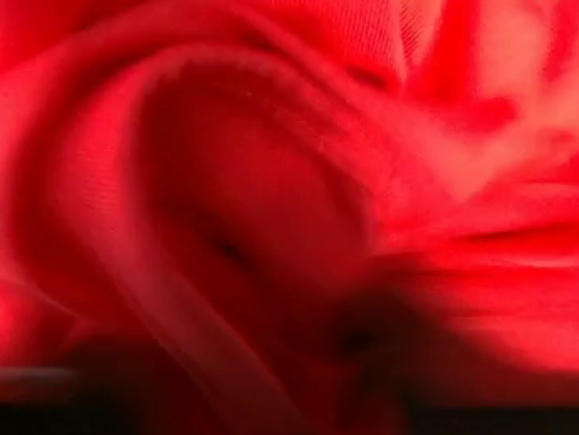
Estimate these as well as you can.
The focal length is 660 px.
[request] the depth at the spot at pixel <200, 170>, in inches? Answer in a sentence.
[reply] The spot at pixel <200, 170> appears at a camera distance of 4.1 in.
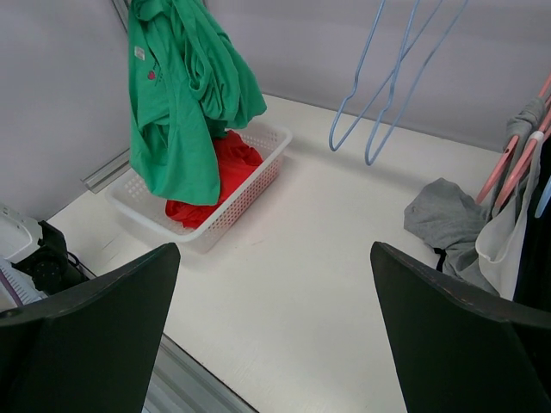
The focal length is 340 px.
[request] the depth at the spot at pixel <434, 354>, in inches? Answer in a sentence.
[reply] The spot at pixel <434, 354> appears at a camera distance of 3.6 in.
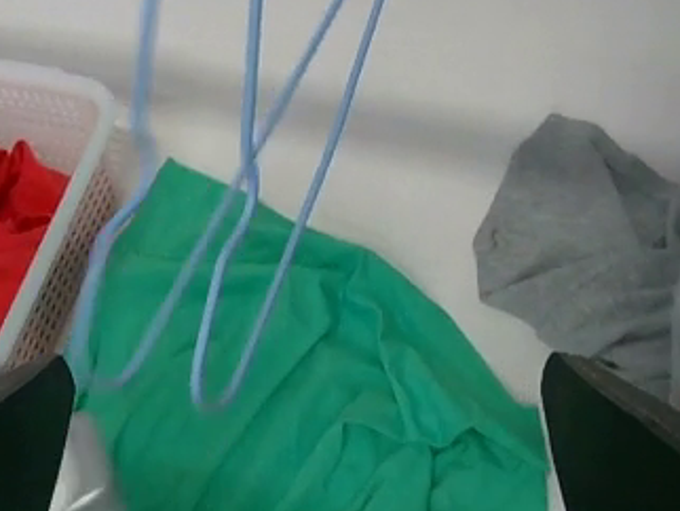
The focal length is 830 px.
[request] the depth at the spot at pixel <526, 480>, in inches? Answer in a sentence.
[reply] The spot at pixel <526, 480> appears at a camera distance of 20.4 in.
